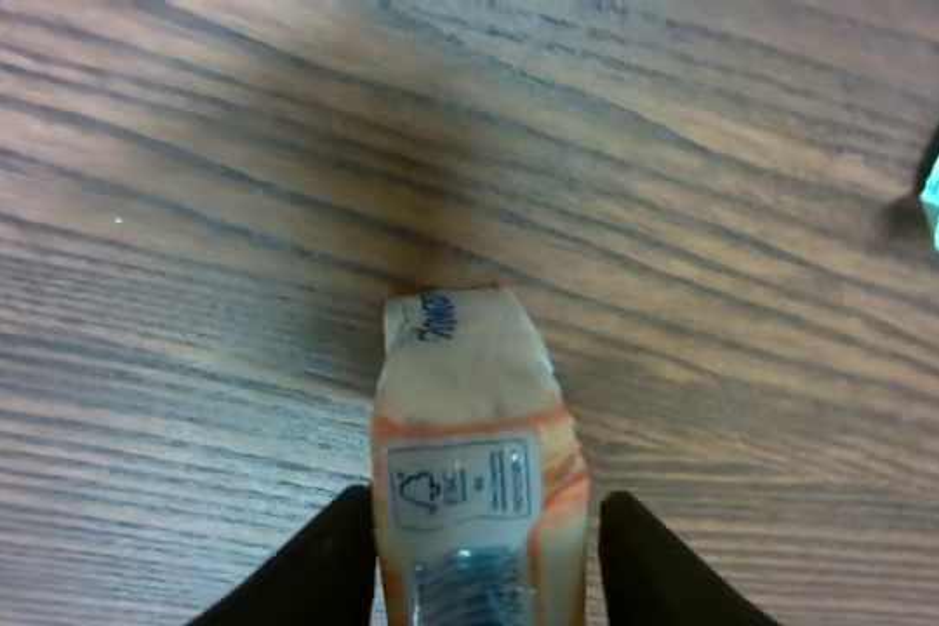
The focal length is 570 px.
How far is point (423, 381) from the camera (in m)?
0.078
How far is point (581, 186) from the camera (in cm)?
11.0
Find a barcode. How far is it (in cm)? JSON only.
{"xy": [473, 593], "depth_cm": 7.1}
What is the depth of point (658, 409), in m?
0.127
